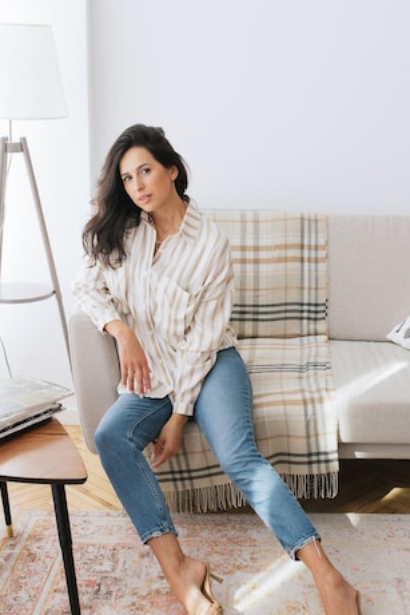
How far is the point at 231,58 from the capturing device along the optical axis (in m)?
2.74

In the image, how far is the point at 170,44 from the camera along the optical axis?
9.01ft

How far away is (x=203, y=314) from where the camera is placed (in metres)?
2.12

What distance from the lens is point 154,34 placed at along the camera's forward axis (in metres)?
2.74

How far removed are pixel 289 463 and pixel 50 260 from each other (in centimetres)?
104

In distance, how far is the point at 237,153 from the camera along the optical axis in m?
2.82

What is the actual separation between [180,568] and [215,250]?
2.59 ft

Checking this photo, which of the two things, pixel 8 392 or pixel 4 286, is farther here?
pixel 4 286

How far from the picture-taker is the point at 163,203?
7.08 feet

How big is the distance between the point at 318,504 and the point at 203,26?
61.8 inches

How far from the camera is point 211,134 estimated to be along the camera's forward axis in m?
2.81

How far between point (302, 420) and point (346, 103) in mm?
1175

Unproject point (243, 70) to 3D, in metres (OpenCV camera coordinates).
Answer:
(0.13, -0.79, 2.75)

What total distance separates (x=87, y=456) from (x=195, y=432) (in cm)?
71

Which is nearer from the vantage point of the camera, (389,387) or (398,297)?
(389,387)

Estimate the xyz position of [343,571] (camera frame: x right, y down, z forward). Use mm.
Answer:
(339, 644, 2002)

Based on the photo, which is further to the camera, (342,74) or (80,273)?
(342,74)

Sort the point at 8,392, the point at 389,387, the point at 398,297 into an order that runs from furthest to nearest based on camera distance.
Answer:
the point at 398,297, the point at 389,387, the point at 8,392

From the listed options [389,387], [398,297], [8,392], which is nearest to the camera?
[8,392]

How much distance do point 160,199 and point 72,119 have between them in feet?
2.68

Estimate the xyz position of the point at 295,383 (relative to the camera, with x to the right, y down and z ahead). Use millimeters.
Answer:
(250, 207, 2260)

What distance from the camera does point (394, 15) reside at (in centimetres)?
267

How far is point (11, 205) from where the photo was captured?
283cm
